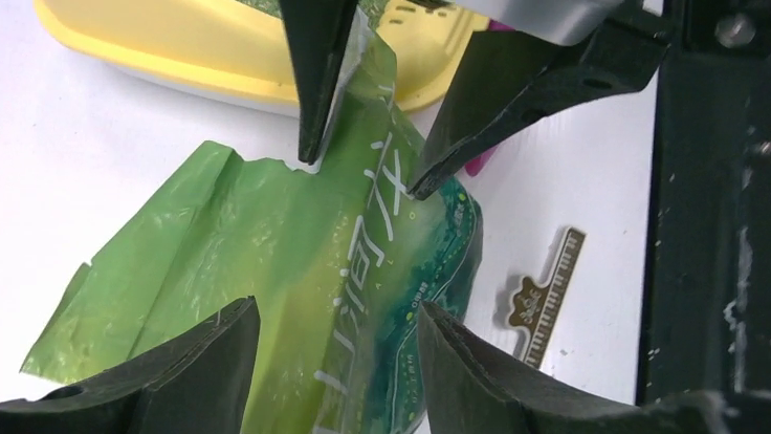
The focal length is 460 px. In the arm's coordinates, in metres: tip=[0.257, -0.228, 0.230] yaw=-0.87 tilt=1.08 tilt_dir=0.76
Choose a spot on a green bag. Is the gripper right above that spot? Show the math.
Green bag: at (323, 243)
Going straight down, the gripper lands at: (354, 316)
Gap right in the image ≈ -0.012 m
Gap up in the image ≈ 0.030 m
Image right, in the arm's axes = (cos(yaw), sin(yaw)) = (cos(-0.87), sin(-0.87)) = (0.645, -0.764)
Image up, in the arm's axes = (-sin(yaw), cos(yaw)) = (0.764, 0.645)
Move = gap right * image right + gap up * image up = -0.012 * (0.645, -0.764) + 0.030 * (0.764, 0.645) = (0.015, 0.029) m
Target = tip + move = (0.257, -0.228) + (0.015, 0.029) = (0.272, -0.199) m
Distance to move = sqrt(0.015^2 + 0.029^2) = 0.033 m
Lined up (within 0.02 m)? 0.033 >= 0.02, so no
